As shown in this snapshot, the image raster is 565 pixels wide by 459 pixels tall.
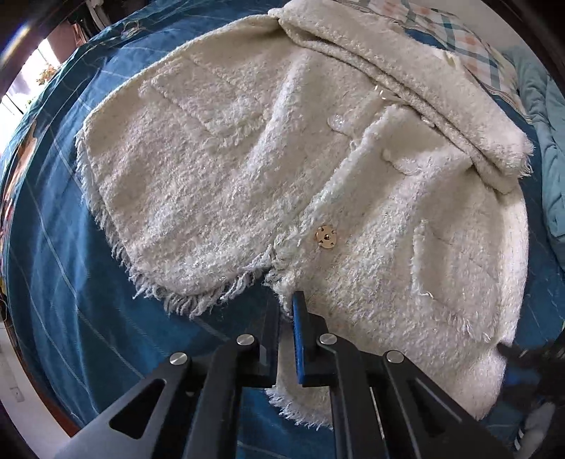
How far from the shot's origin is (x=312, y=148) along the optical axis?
0.538 feet

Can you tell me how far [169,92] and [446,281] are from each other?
0.328 metres

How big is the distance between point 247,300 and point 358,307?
7.6 centimetres

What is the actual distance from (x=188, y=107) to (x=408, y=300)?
258 mm

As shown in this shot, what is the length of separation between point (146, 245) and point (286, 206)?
0.114 m

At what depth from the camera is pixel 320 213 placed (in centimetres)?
14.8

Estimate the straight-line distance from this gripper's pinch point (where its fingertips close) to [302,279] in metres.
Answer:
0.017

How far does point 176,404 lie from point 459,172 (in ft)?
0.891

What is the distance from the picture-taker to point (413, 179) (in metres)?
0.157

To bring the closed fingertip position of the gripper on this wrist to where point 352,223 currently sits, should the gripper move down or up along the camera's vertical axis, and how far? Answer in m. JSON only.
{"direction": "up", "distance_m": 0.046}

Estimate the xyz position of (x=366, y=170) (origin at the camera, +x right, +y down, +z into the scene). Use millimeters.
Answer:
(64, -54, 157)

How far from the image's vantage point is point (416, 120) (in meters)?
0.174

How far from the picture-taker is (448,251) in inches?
6.03

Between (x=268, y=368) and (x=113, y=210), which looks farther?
(x=113, y=210)

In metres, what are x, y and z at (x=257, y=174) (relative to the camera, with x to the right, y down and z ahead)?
(-0.020, -0.048, 0.155)

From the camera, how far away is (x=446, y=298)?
0.142 meters

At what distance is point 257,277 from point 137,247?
103 mm

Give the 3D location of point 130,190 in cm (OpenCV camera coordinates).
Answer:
(-13.8, -4.4, 15.6)

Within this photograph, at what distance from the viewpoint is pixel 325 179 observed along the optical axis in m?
0.157

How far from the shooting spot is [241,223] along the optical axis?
153 mm

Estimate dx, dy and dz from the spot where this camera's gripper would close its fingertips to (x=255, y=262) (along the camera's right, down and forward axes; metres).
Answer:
(-0.019, -0.020, 0.014)

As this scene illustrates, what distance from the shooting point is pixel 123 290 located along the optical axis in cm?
14.8

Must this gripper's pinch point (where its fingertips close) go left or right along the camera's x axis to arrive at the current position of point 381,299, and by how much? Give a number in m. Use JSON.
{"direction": "right", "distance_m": 0.068}

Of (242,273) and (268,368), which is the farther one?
(242,273)

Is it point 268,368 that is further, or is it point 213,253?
point 213,253
